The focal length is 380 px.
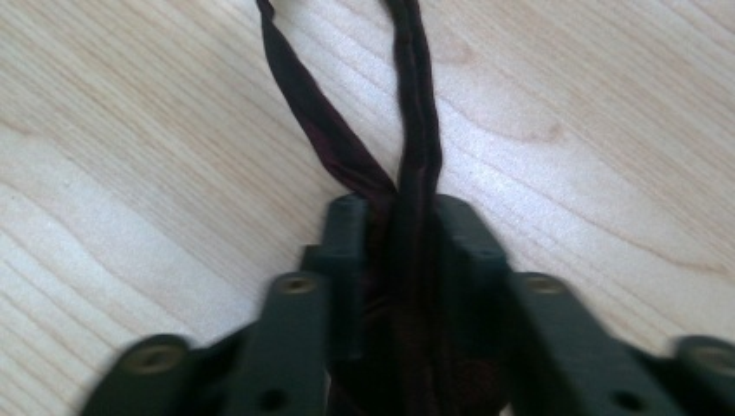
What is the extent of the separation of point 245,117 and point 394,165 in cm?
4.6

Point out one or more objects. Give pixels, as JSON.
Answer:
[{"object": "dark band", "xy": [415, 174]}]

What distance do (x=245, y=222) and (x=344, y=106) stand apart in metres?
0.04

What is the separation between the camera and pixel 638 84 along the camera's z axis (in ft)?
0.34

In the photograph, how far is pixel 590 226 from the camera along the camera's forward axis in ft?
0.36

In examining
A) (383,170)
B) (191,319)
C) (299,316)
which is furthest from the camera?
(191,319)

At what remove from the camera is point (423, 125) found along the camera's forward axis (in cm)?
10.6

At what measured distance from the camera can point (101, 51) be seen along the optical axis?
4.17 inches

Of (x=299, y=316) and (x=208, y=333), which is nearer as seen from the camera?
(x=299, y=316)

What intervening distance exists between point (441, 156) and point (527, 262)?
0.04 metres

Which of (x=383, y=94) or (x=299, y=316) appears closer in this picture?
(x=299, y=316)

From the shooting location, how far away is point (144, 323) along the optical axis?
11.4 cm

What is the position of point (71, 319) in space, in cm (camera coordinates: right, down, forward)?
(-9.1, 3.4, 11.5)

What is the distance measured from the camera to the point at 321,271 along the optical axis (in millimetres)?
71

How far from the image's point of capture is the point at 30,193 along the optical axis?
4.36 inches

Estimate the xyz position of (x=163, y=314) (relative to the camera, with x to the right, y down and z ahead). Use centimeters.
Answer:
(-6.2, 3.3, 11.4)

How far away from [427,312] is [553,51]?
79 millimetres

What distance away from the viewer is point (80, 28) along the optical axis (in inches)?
4.15
